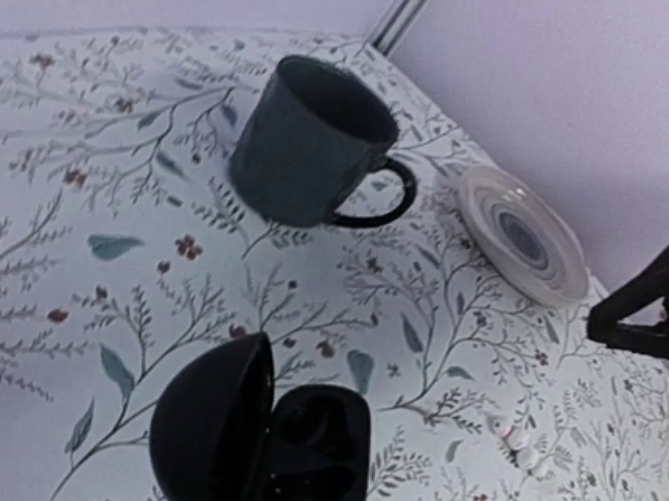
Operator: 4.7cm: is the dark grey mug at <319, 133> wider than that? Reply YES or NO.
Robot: YES.
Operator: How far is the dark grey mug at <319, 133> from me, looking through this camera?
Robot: 29.7cm.
